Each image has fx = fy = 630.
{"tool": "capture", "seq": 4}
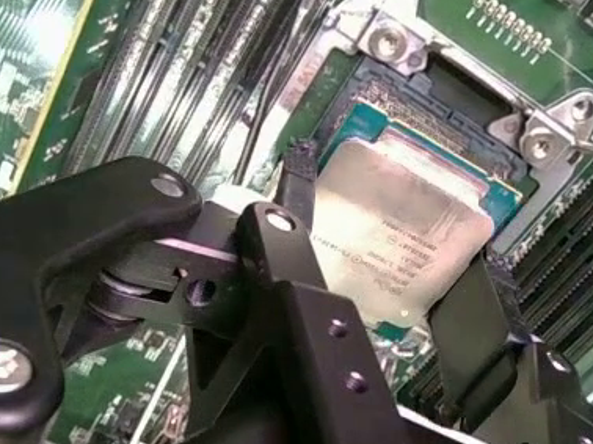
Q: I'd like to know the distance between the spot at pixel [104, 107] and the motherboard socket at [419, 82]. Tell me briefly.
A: Just about 77 mm.
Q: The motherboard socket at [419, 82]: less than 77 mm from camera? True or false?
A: false
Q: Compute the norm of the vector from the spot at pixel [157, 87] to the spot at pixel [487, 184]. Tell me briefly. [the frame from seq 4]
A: 83 mm or so.
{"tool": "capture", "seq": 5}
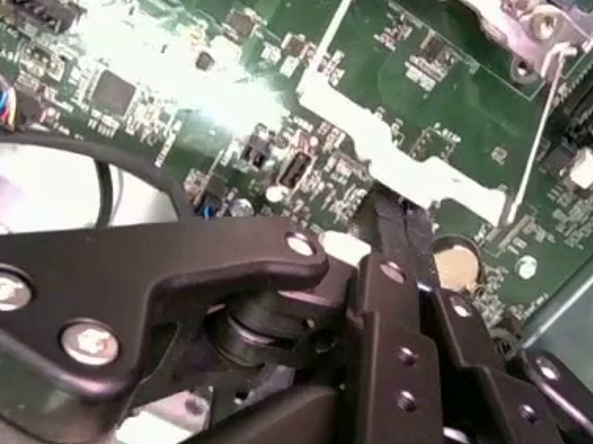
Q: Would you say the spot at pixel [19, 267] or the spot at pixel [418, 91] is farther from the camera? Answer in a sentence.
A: The spot at pixel [418, 91] is further.
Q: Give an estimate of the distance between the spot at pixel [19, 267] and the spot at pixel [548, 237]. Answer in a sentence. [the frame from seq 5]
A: It comes to 178 mm.
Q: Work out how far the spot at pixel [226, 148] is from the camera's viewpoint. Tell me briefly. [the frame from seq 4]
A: Approximately 164 mm.
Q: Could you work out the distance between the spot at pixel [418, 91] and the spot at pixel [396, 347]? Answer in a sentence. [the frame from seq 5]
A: My estimate is 116 mm.
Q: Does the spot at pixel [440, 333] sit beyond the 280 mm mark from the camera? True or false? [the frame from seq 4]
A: false
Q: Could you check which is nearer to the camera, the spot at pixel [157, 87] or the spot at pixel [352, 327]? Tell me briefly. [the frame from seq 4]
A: Should be the spot at pixel [352, 327].
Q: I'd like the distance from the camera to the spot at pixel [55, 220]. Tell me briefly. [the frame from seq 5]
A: Maybe 234 mm.
